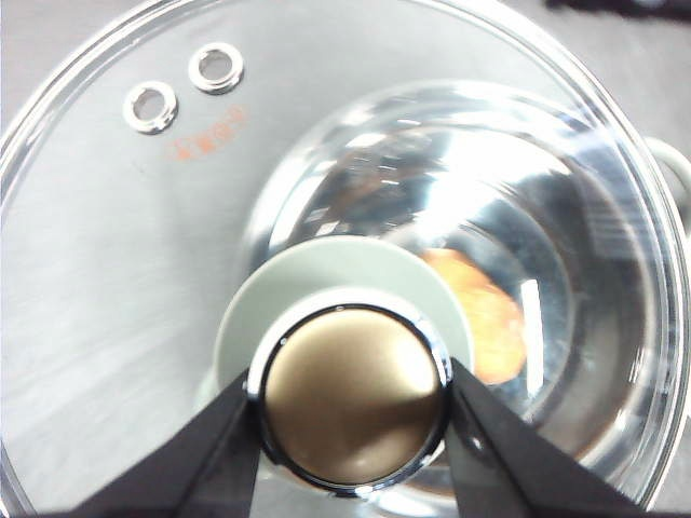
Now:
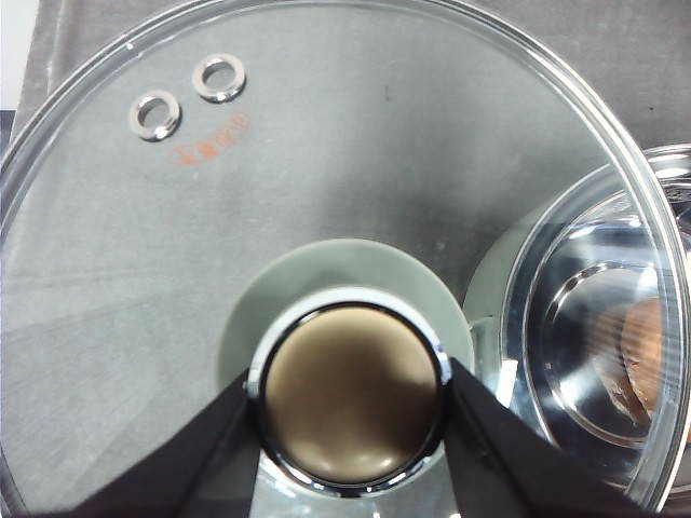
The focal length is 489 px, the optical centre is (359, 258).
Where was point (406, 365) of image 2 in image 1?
moved
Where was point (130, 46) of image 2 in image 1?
moved
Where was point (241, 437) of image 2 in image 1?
on the gripper
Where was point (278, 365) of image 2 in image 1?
moved
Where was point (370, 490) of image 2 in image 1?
moved
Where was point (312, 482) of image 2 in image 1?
moved
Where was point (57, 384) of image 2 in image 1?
out of view
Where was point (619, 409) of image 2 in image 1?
hidden
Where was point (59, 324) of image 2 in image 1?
out of view
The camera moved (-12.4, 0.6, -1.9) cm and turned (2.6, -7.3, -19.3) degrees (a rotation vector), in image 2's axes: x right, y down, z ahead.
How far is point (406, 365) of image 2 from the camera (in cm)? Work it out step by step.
Match in image 1: it moved, so can't triangulate
Depth ≈ 10.6 cm
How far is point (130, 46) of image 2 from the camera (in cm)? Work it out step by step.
Match in image 1: it moved, so can't triangulate
Depth ≈ 14.7 cm
